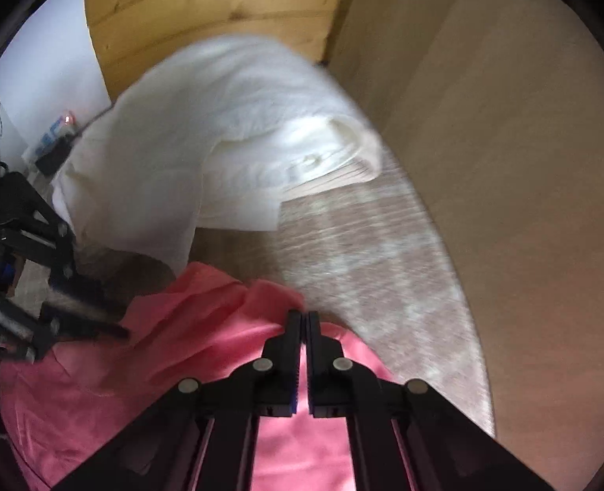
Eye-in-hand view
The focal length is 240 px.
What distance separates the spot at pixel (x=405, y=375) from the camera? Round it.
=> 13 centimeters.
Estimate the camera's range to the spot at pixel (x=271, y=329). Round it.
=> 12 centimeters.
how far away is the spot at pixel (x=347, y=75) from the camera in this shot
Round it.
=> 24 centimeters.
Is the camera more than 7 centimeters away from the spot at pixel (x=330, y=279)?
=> Yes.
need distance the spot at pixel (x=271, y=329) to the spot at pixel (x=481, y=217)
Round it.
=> 15 centimeters.
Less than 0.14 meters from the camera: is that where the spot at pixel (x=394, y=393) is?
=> Yes.
